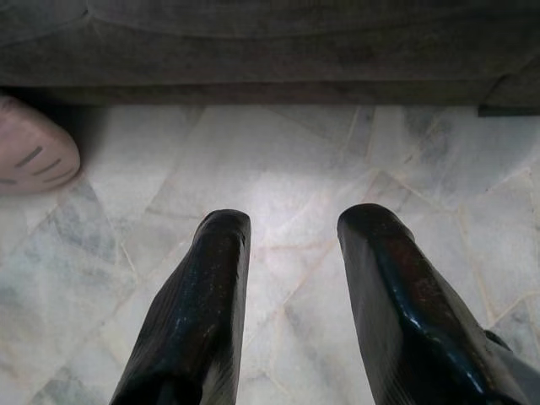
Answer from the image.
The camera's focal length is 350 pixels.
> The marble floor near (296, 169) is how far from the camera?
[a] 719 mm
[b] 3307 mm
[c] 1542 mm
a
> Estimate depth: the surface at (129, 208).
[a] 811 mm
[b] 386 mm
a
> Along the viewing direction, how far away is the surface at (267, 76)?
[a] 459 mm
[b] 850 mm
a
